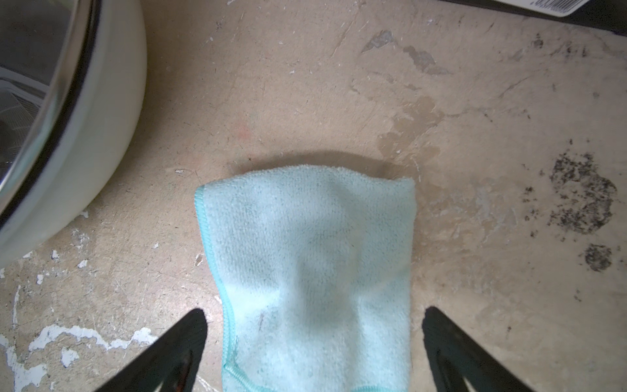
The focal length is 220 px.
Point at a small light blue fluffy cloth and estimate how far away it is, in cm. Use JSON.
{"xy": [308, 232], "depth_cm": 14.4}
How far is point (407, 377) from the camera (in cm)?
15.3
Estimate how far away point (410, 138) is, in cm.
17.8
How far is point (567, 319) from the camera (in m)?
0.160
